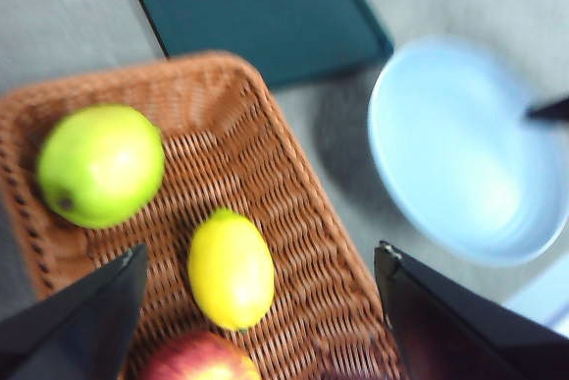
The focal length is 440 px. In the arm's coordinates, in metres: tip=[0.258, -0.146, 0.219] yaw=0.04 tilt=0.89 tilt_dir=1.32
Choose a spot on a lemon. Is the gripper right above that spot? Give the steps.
Lemon: at (230, 260)
Spot straight below the gripper: (163, 339)
Error right in the image ≈ 0.030 m
Error up in the image ≈ 0.041 m
Image right, in the arm's axes = (cos(yaw), sin(yaw)) = (cos(0.04), sin(0.04)) = (0.999, 0.040)
Image up, in the arm's axes = (-sin(yaw), cos(yaw)) = (-0.040, 0.999)
Move = error right * image right + error up * image up = 0.030 * (0.999, 0.040) + 0.041 * (-0.040, 0.999) = (0.028, 0.042) m
Goal = tip + move = (0.258, -0.146) + (0.028, 0.042) = (0.286, -0.104) m
Distance to move = sqrt(0.028^2 + 0.042^2) = 0.050 m
Lined up (within 0.02 m)? 0.050 >= 0.02, so no
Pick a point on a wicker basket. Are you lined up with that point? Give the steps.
Wicker basket: at (233, 156)
Spot straight below the gripper: (163, 339)
Error right in the image ≈ 0.044 m
Error up in the image ≈ 0.144 m
Image right, in the arm's axes = (cos(yaw), sin(yaw)) = (cos(0.04), sin(0.04)) = (0.999, 0.040)
Image up, in the arm's axes = (-sin(yaw), cos(yaw)) = (-0.040, 0.999)
Move = error right * image right + error up * image up = 0.044 * (0.999, 0.040) + 0.144 * (-0.040, 0.999) = (0.038, 0.146) m
Goal = tip + move = (0.258, -0.146) + (0.038, 0.146) = (0.296, 0.000) m
Distance to move = sqrt(0.038^2 + 0.146^2) = 0.151 m
Lined up (within 0.02 m)? 0.151 >= 0.02, so no
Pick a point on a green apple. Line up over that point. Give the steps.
Green apple: at (101, 157)
Spot straight below the gripper: (163, 339)
Error right in the image ≈ -0.055 m
Error up in the image ≈ 0.090 m
Image right, in the arm's axes = (cos(yaw), sin(yaw)) = (cos(0.04), sin(0.04)) = (0.999, 0.040)
Image up, in the arm's axes = (-sin(yaw), cos(yaw)) = (-0.040, 0.999)
Move = error right * image right + error up * image up = -0.055 * (0.999, 0.040) + 0.090 * (-0.040, 0.999) = (-0.059, 0.088) m
Goal = tip + move = (0.258, -0.146) + (-0.059, 0.088) = (0.199, -0.058) m
Distance to move = sqrt((-0.059)^2 + 0.088^2) = 0.106 m
Already lined up (within 0.02 m)? 0.106 >= 0.02, so no
